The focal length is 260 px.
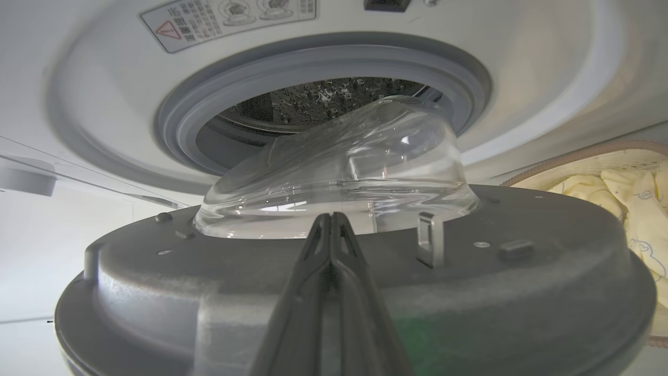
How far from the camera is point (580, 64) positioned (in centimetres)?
16.3

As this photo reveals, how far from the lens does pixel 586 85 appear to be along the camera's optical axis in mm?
190

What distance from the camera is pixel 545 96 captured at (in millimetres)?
220

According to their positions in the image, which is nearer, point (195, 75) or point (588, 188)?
point (195, 75)

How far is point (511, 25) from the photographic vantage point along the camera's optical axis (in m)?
0.125

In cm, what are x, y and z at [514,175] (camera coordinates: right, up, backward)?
(29.5, 1.8, -41.9)

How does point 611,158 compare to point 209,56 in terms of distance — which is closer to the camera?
point 209,56

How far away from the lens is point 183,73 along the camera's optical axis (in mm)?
151

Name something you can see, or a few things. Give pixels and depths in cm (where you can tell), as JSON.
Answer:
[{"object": "gasket", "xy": [177, 120]}, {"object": "washing machine door", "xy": [522, 282]}, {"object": "warning sticker", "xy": [224, 18], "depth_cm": 11.3}]

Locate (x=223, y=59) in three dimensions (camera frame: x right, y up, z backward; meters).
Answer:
(-0.060, 0.069, -0.142)

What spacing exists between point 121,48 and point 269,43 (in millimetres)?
73

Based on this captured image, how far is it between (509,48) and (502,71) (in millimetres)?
28

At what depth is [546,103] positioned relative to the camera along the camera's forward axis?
235 millimetres

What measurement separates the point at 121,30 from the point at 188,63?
33 mm

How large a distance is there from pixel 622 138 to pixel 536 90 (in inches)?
7.09

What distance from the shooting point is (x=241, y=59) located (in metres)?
0.143

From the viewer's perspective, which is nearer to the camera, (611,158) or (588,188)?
(611,158)

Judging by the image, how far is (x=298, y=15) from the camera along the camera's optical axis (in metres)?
0.115
